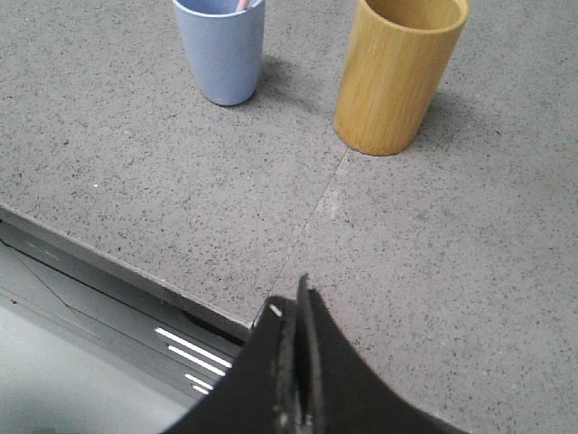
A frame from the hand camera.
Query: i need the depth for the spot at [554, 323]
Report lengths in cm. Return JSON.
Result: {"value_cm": 33.1}
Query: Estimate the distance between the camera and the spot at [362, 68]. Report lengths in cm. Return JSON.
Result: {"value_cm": 34.8}
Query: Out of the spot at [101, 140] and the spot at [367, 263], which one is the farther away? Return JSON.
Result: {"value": "spot at [101, 140]"}
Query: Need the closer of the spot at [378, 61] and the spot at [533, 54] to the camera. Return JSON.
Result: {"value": "spot at [378, 61]"}
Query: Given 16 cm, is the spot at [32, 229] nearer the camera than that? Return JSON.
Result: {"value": false}
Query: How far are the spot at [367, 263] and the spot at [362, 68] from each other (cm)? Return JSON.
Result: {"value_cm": 15.3}
